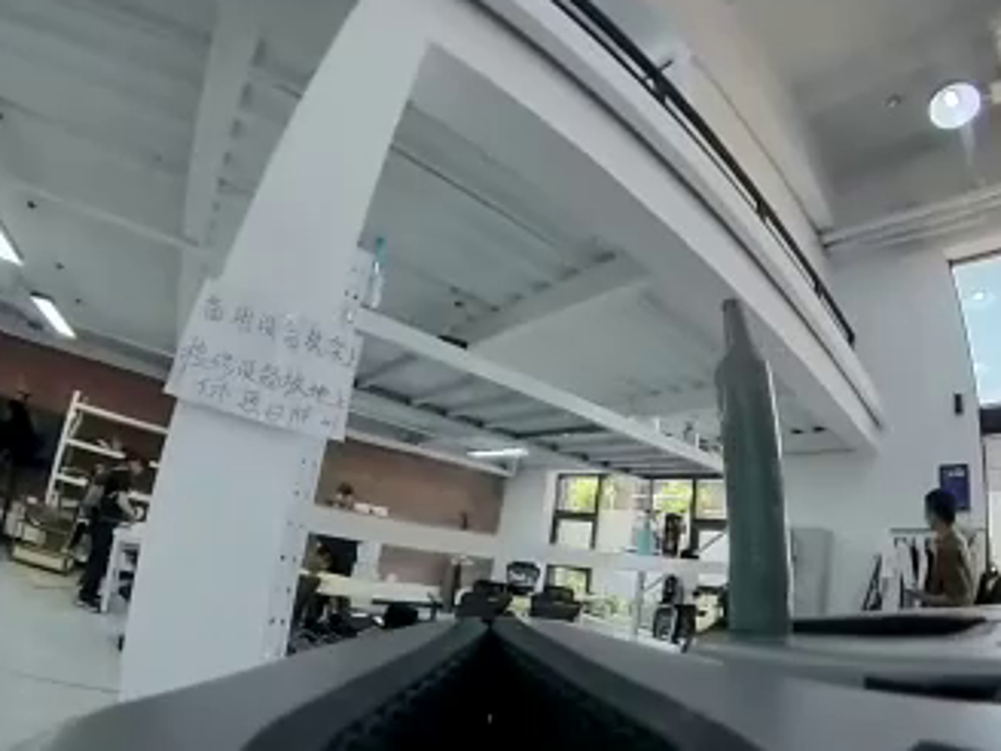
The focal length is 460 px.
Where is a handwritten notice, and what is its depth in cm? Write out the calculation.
Pixel: (251, 361)
Endpoints: (184, 335), (350, 387)
Apparent size = sqrt((350 - 184)^2 + (387 - 335)^2) = 174 px
Real size ≈ 28.8 cm
Distance = focal length * real size / apparent size = 460 * 28.8 / 174 = 76.1 cm
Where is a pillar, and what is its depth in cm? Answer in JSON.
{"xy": [218, 551], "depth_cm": 64.0}
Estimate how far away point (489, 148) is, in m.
1.39
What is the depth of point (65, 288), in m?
3.48
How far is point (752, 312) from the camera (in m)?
2.05
